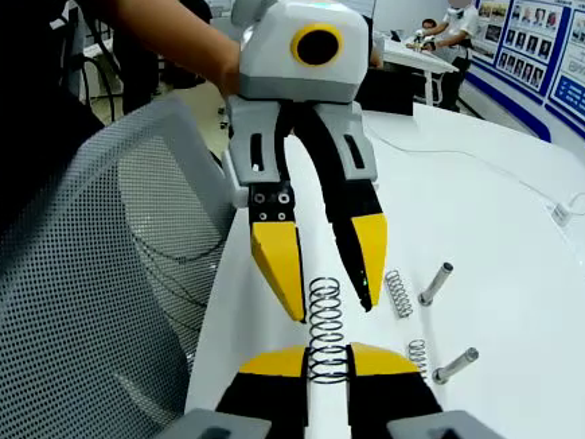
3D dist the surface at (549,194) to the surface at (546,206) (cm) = 7.9
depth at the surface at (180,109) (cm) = 28.1
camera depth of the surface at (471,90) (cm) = 330.8
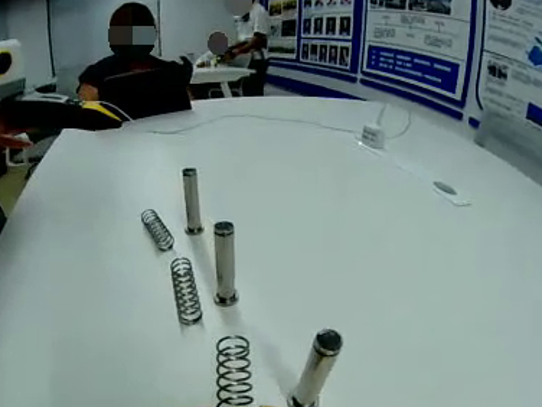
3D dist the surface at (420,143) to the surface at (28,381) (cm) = 77.1
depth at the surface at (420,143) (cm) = 64.7
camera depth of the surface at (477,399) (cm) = 13.1
